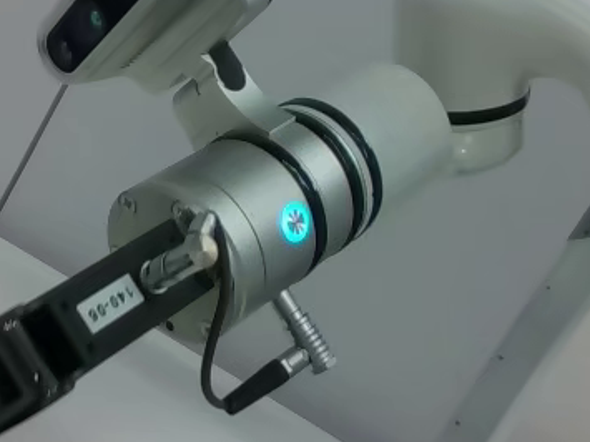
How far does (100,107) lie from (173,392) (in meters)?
0.232

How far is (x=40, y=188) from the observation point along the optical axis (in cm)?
76.2

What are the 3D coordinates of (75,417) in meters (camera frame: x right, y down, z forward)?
(-0.117, 0.106, 0.533)

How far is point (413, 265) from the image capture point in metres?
0.765

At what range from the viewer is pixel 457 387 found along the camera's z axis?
2.551 ft

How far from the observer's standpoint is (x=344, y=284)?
767 millimetres

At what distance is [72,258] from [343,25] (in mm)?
268

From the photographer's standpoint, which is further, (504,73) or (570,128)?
(570,128)

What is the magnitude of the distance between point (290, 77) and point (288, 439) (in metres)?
0.260

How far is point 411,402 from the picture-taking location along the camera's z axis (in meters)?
0.779

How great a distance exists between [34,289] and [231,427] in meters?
0.166

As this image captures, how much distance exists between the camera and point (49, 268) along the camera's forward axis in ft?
2.449

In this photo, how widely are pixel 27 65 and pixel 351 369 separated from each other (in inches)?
13.22

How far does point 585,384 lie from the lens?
91.55 inches

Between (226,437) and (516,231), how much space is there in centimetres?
27.2

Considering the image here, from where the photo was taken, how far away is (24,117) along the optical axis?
75.2cm

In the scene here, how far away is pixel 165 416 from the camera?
1.993 feet

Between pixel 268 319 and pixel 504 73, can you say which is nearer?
pixel 504 73

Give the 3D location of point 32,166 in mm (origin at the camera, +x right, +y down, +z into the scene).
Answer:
(-200, -42, 759)

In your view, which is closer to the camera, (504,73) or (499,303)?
(504,73)

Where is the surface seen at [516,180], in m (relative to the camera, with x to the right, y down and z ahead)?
(0.159, -0.029, 0.755)
